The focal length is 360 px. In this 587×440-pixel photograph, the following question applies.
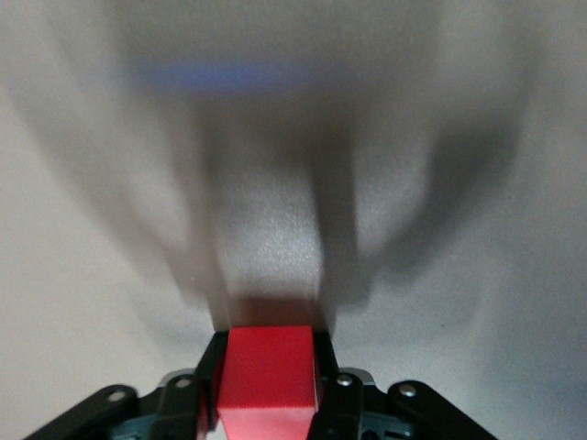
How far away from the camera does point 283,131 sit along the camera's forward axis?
0.109m

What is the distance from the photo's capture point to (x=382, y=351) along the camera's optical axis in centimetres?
17.5

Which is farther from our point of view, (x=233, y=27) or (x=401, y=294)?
(x=401, y=294)

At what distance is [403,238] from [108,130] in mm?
107

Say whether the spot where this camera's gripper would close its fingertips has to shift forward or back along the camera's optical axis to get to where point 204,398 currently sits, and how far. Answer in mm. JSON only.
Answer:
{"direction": "back", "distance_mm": 47}

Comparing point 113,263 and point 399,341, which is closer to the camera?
point 113,263

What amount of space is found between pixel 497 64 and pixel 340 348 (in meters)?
0.136

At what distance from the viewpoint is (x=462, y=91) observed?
0.100 metres

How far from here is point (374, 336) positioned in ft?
0.553

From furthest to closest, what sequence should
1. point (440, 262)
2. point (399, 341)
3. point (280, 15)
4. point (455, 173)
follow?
point (399, 341)
point (440, 262)
point (455, 173)
point (280, 15)

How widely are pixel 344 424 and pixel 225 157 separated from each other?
0.084m

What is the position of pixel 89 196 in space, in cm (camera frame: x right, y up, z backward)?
(-7.3, 0.9, -12.5)

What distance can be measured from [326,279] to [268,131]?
67 mm

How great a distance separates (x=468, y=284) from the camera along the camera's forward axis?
146 mm

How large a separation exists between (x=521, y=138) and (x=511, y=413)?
0.602 ft

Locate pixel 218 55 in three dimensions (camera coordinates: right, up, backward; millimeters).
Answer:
(-21, 45, -96)

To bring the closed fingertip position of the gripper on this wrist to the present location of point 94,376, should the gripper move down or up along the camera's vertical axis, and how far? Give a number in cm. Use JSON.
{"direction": "down", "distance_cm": 2.8}

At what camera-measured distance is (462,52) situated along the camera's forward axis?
94mm

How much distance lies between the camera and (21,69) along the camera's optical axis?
0.099m

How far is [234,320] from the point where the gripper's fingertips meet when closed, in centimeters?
2.2

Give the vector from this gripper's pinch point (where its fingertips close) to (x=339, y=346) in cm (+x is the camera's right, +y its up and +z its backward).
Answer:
(3.2, -0.2, -1.1)

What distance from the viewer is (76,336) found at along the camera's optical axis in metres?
0.176

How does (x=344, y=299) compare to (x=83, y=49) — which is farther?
(x=344, y=299)

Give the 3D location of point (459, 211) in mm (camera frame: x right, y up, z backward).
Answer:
(58, 4, -124)

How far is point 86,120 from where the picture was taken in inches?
4.26

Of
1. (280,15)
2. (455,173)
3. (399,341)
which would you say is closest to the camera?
(280,15)

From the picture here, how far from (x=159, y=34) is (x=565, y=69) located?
0.360ft
